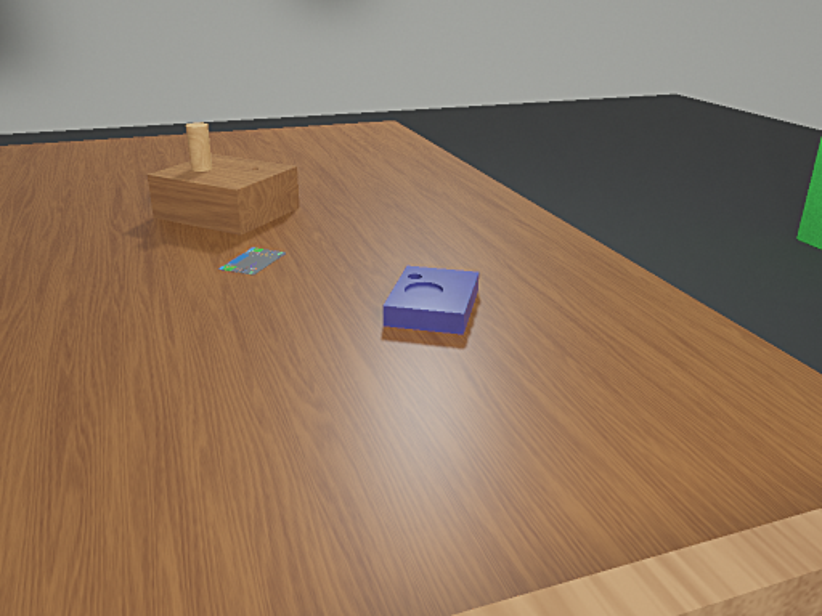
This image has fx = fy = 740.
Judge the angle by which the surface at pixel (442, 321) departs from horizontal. 90 deg
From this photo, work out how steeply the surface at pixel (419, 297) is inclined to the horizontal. 6 deg
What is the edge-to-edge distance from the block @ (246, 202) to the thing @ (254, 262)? 0.061 meters
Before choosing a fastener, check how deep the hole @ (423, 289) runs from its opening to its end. 0.004 meters
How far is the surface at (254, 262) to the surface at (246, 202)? 0.137 meters
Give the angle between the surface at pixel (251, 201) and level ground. 90 deg
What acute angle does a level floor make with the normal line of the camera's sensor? 25 deg
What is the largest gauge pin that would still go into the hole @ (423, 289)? 0.046 meters
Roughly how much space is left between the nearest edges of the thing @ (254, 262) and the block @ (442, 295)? 0.195 meters
